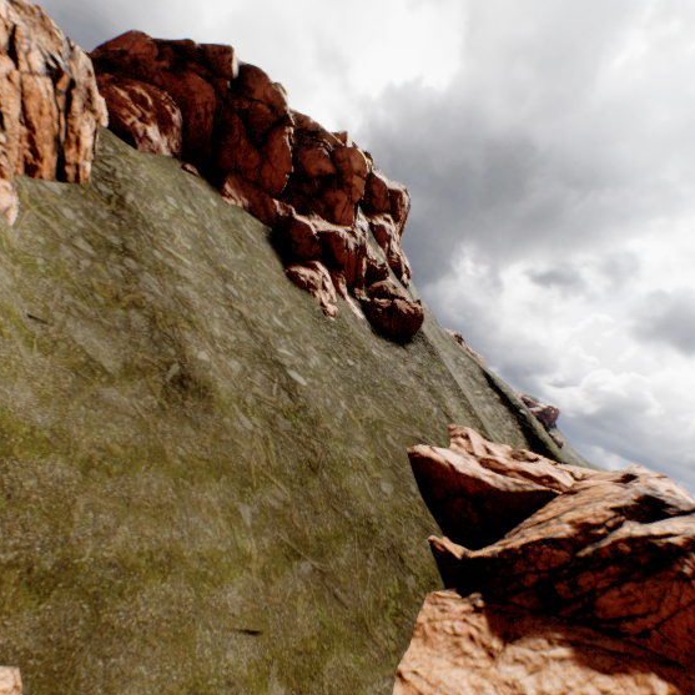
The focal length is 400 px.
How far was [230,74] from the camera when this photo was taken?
121 feet

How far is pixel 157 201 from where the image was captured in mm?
24683

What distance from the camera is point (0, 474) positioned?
32.1 feet

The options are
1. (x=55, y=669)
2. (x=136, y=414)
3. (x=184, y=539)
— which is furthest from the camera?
(x=136, y=414)

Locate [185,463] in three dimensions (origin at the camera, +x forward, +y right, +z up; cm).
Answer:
(1470, -599, -431)

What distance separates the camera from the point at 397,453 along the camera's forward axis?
27.3m

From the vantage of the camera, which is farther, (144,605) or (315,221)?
(315,221)

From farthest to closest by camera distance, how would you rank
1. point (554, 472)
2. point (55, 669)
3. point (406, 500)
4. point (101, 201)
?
1. point (554, 472)
2. point (406, 500)
3. point (101, 201)
4. point (55, 669)

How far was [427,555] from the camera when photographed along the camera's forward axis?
21.3 meters

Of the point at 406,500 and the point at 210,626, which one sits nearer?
the point at 210,626

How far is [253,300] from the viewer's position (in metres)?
27.1

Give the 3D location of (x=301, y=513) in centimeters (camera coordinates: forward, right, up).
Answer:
(1788, -209, -753)

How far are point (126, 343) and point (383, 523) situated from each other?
15.1 meters

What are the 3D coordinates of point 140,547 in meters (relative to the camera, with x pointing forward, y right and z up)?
(11.48, -6.00, -5.80)

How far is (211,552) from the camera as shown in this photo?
1333 centimetres

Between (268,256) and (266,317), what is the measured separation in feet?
33.1

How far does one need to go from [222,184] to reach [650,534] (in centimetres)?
3697

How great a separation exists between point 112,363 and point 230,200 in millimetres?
24232

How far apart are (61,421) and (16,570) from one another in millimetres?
4206

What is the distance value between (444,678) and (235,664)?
852 centimetres

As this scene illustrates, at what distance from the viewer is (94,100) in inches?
786

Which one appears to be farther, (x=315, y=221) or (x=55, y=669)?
(x=315, y=221)

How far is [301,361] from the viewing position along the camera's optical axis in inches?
1052
